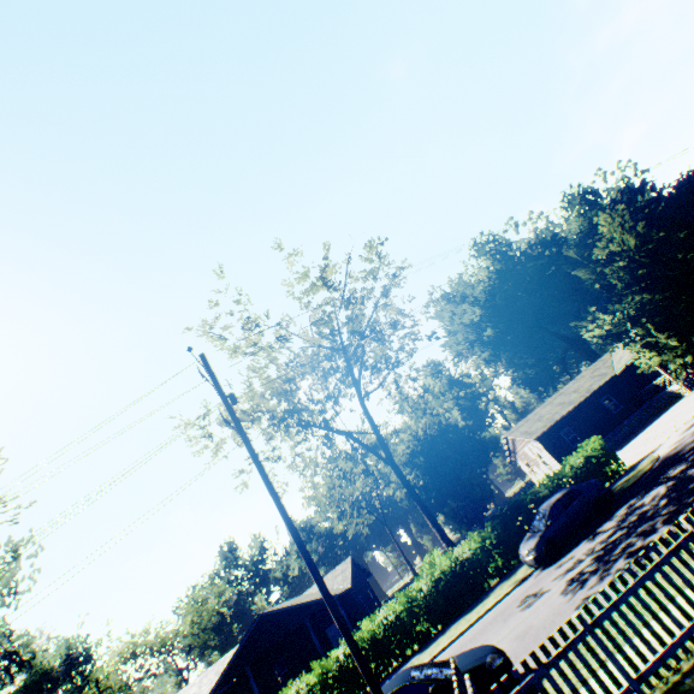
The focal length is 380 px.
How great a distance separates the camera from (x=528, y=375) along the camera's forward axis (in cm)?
6998

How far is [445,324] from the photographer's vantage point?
220 ft

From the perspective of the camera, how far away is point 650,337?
10.0 m

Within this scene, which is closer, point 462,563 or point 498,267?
point 462,563

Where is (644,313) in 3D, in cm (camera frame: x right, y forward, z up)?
(753, 961, 86)

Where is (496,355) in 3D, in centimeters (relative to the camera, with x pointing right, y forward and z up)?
(2283, 5867, -123)

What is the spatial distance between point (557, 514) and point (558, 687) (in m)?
12.3

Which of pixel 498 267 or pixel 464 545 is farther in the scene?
pixel 498 267

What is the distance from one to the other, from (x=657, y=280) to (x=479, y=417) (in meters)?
74.1

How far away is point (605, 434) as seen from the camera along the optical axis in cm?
3412

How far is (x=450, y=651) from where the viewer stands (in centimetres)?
1554

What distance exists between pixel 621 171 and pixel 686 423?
246 ft

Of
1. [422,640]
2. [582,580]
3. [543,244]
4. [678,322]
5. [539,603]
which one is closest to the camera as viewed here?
[678,322]

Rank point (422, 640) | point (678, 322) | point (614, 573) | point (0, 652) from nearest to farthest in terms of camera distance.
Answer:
point (678, 322), point (614, 573), point (422, 640), point (0, 652)

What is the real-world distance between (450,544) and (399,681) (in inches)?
641

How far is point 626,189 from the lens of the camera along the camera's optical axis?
72.4 meters

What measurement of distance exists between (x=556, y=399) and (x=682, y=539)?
36.3 metres

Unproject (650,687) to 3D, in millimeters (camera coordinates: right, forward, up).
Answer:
(4546, 5874, -5097)

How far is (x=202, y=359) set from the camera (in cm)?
1300

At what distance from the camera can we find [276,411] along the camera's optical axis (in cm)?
2472

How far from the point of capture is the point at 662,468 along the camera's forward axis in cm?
1644

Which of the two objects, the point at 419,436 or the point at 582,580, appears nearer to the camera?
the point at 582,580

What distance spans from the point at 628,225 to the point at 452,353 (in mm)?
56215
